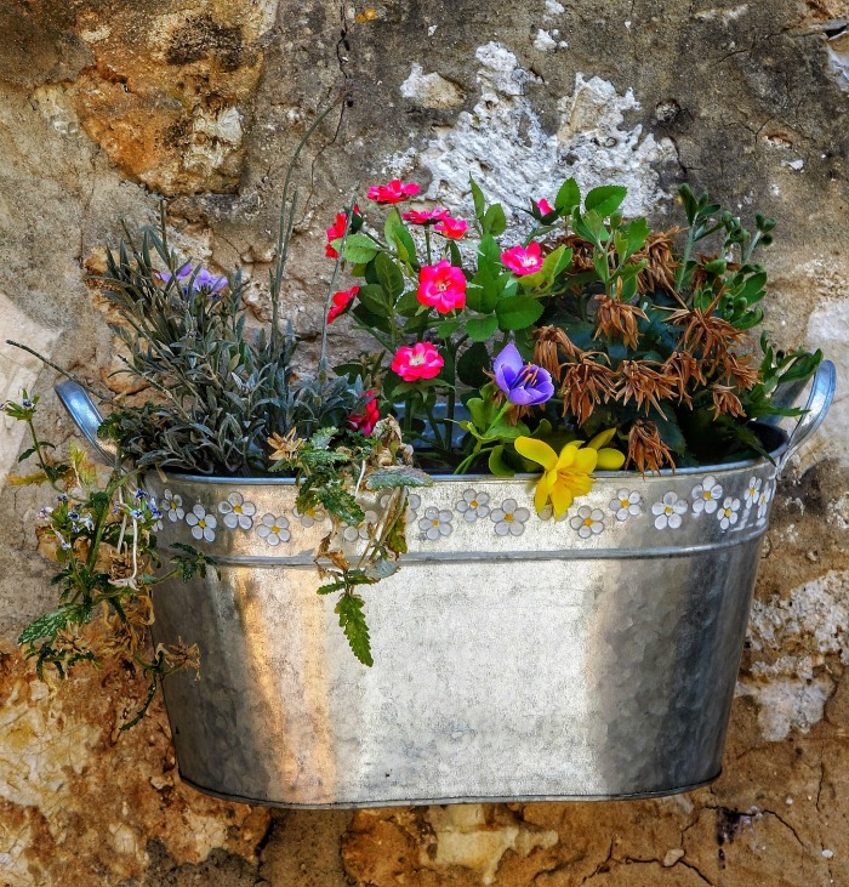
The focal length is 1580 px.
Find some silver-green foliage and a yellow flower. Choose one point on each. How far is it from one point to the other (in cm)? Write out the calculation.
Silver-green foliage: at (208, 370), depth ≈ 83.4 cm
Yellow flower: at (568, 468), depth ≈ 83.4 cm
Gap in the image plane ≈ 19.7 cm
Depth gap = 83.4 - 83.4 = 0.0 cm
Straight-line distance = √(gap in the image plane² + depth gap²) = √(19.7² + 0.0²) = 19.7 cm
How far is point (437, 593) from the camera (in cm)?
86.0
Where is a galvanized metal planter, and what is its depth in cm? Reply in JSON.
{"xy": [472, 638], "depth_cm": 86.7}
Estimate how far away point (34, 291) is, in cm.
99.2
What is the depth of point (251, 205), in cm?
101.6
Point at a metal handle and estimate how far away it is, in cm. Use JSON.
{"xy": [813, 409], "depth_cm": 90.1}
